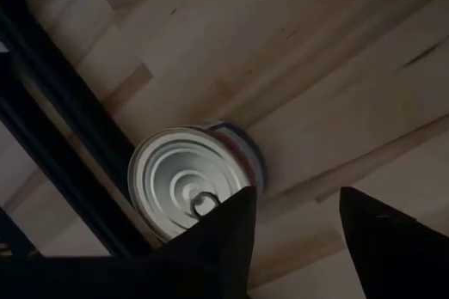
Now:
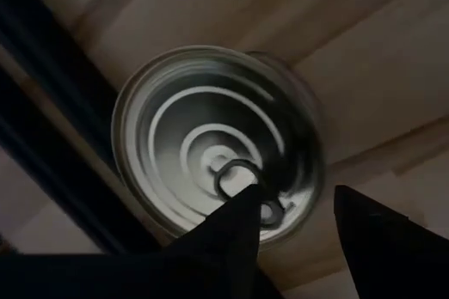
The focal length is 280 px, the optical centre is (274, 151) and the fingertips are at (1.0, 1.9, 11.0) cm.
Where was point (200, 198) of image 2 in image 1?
[181, 216]
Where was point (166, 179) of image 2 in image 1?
[160, 202]
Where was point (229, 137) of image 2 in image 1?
[200, 179]
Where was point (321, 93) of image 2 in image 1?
[267, 146]
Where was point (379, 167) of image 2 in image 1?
[305, 195]
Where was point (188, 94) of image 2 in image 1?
[175, 153]
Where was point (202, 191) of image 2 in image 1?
[183, 211]
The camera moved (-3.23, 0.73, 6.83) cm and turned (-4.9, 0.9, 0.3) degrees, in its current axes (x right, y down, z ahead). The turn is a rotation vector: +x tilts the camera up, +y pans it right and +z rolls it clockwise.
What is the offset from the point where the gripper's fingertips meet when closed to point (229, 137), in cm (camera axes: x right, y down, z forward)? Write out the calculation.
Same point in image 1: (200, 179)
Lens distortion: small
Corrected for the turn = (200, 179) rotated by (4.9, -0.9, -0.3) degrees = (196, 155)
Parallax in x = 196 - 229 = -33 px
Pixels from centre = 196 - 274 = -78 px
Depth = (focal length × move right - pixels from centre × move ahead) / parallax = (280 × (-3.23) - (-78) × 6.83) / (-33) = (-904.4 - (-532.74)) / (-33) = -371.66 / (-33) = 11.3 cm
Right of the camera = (x - centre x) × depth / focal length = (229 - 274) × 11.3 / 280 = -1.8 cm
Down from the camera = (y - centre y) × depth / focal length = (137 - 151) × 11.3 / 280 = -0.6 cm
Offset = (right, down, depth) - fingertips = (-1.8, -0.6, 11.3) - (1.0, 1.9, 11.0) = (-2.8, -2.5, 0.3) cm
Between the fingers? no
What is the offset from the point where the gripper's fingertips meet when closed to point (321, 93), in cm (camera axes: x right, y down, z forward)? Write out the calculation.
Same point in image 1: (267, 146)
Lens distortion: small
Corrected for the turn = (267, 146) rotated by (4.9, -0.9, -0.3) degrees = (262, 122)
Parallax in x = 262 - 321 = -59 px
Pixels from centre = 262 - 274 = -12 px
Depth = (focal length × move right - pixels from centre × move ahead) / parallax = (280 × (-3.23) - (-12) × 6.83) / (-59) = (-904.4 - (-81.96)) / (-59) = -822.44 / (-59) = 13.9 cm
Right of the camera = (x - centre x) × depth / focal length = (321 - 274) × 13.9 / 280 = 2.3 cm
Down from the camera = (y - centre y) × depth / focal length = (93 - 151) × 13.9 / 280 = -2.9 cm
Offset = (right, down, depth) - fingertips = (2.3, -2.9, 13.9) - (1.0, 1.9, 11.0) = (1.3, -4.8, 2.9) cm
Between the fingers? no
